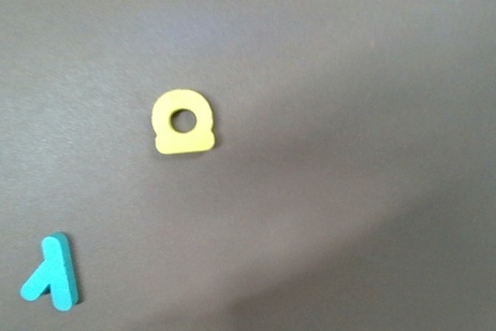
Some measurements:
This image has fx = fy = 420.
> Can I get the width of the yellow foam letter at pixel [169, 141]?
24 millimeters
